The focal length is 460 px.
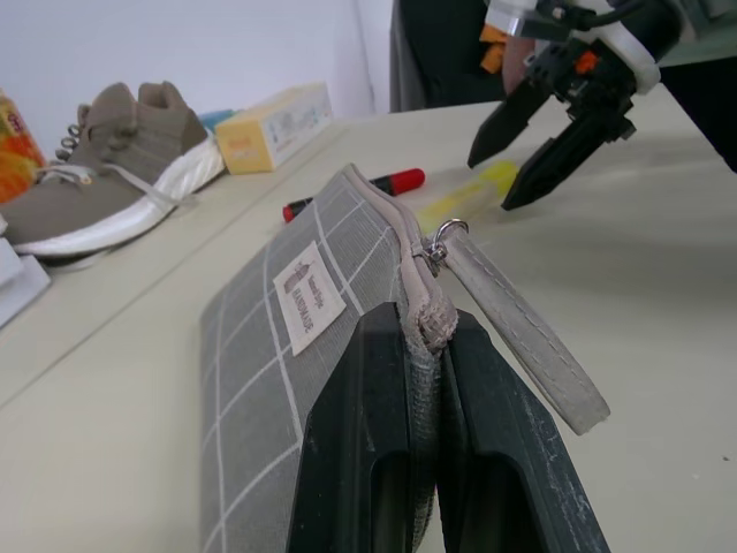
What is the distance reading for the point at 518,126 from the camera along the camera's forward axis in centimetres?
30.9

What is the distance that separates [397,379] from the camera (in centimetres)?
6.7

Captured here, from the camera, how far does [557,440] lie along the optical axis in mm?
62

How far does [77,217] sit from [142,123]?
0.382ft

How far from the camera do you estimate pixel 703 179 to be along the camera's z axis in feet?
0.99

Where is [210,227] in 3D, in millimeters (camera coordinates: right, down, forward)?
(-139, -46, 402)

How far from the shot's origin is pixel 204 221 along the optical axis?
1.374 ft

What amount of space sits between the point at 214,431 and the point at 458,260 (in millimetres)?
130

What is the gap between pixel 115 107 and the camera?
1.348ft

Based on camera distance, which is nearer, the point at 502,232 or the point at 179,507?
the point at 179,507

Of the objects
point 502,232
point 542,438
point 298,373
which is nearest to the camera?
point 542,438

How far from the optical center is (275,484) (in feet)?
0.43

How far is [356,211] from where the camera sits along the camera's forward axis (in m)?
0.18

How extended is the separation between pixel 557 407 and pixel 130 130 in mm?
449

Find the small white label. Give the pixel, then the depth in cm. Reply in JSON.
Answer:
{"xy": [306, 297], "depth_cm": 16.8}

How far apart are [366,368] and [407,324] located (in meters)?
0.01

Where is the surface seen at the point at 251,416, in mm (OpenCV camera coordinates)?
(-41, 48, 160)
